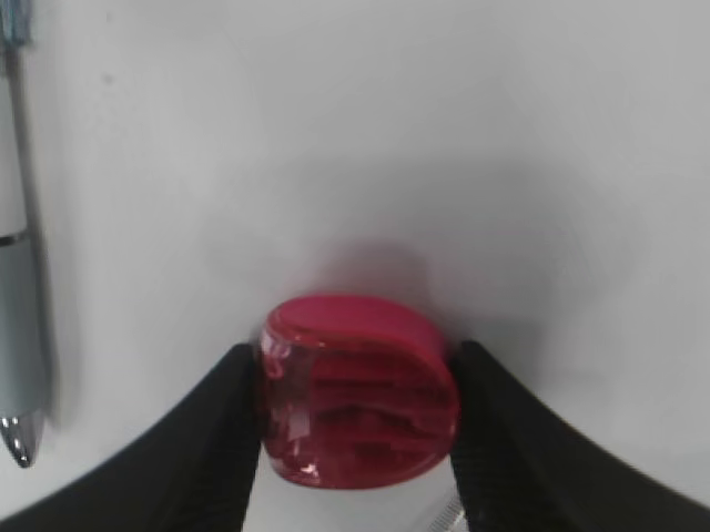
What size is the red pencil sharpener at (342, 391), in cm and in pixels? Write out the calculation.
Physical size: about 3.7 cm
Edge pixels: (263, 394), (455, 387)
Size in pixels = sqrt((455 - 263)^2 + (394 - 387)^2) = 192 px
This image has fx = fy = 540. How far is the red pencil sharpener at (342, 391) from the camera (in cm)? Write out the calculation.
Depth = focal length * physical size / size in pixels = 540 * 3.7 / 192 = 10.4 cm
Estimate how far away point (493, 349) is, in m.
0.120
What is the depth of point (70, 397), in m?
0.128
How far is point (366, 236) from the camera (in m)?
0.113
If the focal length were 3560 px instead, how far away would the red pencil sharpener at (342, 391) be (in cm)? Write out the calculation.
Depth = focal length * physical size / size in pixels = 3560 * 3.7 / 192 = 68.6 cm
